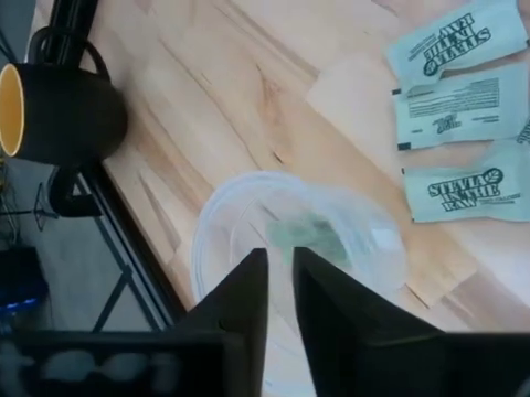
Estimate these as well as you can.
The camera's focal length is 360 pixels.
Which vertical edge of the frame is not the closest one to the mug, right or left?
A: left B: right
B: right

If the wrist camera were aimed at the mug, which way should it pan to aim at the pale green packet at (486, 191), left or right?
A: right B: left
A: right

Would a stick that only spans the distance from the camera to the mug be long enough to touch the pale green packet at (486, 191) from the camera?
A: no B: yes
B: yes

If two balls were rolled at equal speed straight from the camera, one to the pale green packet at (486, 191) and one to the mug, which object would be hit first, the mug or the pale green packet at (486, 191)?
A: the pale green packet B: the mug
A: the pale green packet

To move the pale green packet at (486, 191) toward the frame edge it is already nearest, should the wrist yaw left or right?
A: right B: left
B: left

